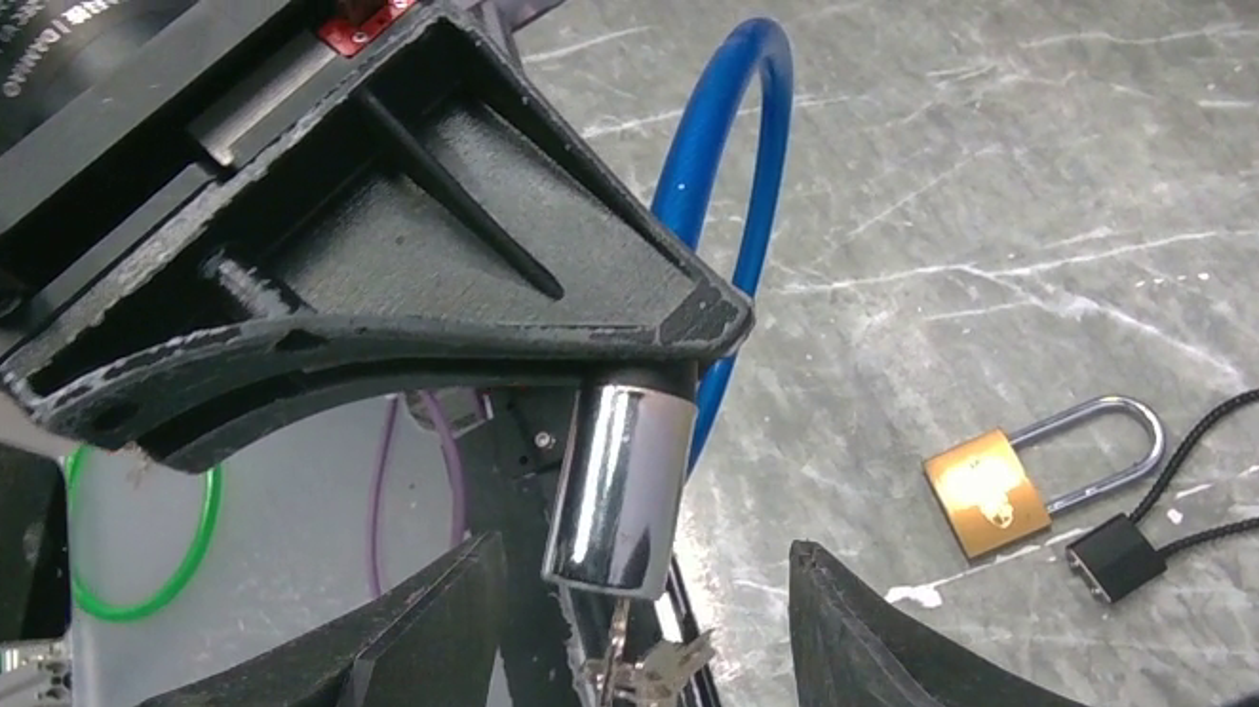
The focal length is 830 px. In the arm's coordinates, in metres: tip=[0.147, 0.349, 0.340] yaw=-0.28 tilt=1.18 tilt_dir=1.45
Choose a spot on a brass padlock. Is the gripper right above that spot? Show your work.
Brass padlock: pixel (986, 493)
Where the gripper would land: (657, 561)
Error right in the picture ≈ 0.056 m
Error up in the picture ≈ 0.076 m
Picture right, in the arm's axes = (cos(yaw), sin(yaw)) = (cos(-0.28), sin(-0.28)) = (0.961, -0.276)
Picture up, in the arm's axes = (-sin(yaw), cos(yaw)) = (0.276, 0.961)
Move = error right × picture right + error up × picture up = 0.056 × (0.961, -0.276) + 0.076 × (0.276, 0.961) = (0.075, 0.058) m
New position = tip + move = (0.147, 0.349) + (0.075, 0.058) = (0.222, 0.407) m
Length of the move = √(0.075² + 0.058²) = 0.095 m
Lined up (within 0.02 m)? 0.095 ≥ 0.02, so no
